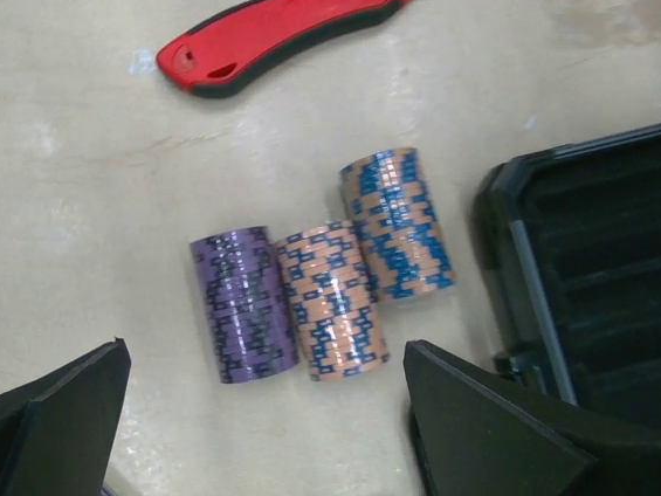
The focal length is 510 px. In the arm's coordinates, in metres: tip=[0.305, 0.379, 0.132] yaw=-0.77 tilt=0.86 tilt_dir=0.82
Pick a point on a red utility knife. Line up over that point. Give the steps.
Red utility knife: pixel (343, 1)
Where the gripper would land: (271, 324)
Gap right in the image: about 0.038 m
Gap up in the image: about 0.163 m
Image right, in the arm's axes = (cos(yaw), sin(yaw)) = (cos(-0.77), sin(-0.77)) = (0.718, -0.696)
Image up, in the arm's axes = (-sin(yaw), cos(yaw)) = (0.696, 0.718)
Move = gap right * image right + gap up * image up = 0.038 * (0.718, -0.696) + 0.163 * (0.696, 0.718) = (0.141, 0.091) m
Goal = tip + move = (0.305, 0.379) + (0.141, 0.091) = (0.446, 0.470) m
Length of the move = sqrt(0.141^2 + 0.091^2) = 0.168 m
Lined up to begin with (within 0.02 m)? 0.168 >= 0.02, so no
